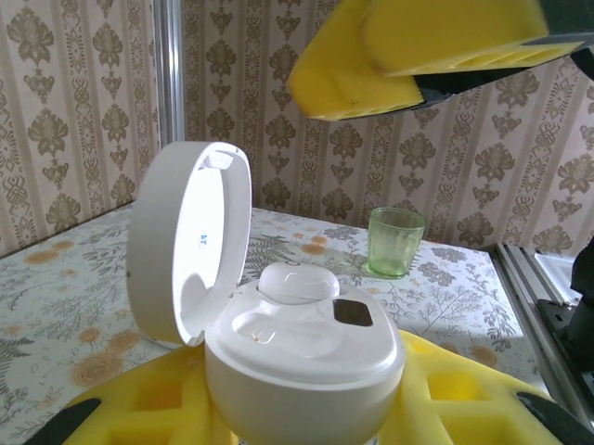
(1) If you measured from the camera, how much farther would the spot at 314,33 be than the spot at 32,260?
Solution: 17.2 cm behind.
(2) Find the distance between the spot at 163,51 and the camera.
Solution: The depth is 74.8 cm.
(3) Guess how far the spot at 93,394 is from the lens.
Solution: The depth is 6.1 cm.
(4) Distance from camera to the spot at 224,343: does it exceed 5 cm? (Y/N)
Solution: Y
